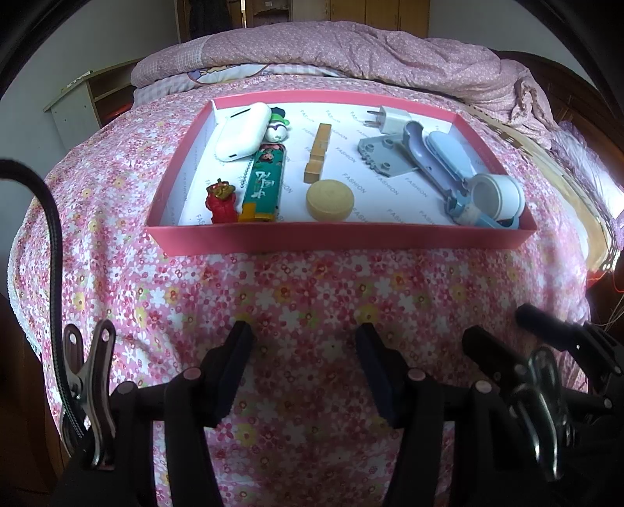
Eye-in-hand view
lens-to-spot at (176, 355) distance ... 110 mm
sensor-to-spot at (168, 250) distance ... 131 mm
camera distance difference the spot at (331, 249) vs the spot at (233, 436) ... 48 mm
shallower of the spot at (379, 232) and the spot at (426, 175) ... the spot at (379, 232)
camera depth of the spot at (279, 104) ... 201 mm
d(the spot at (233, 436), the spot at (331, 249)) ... 116 mm
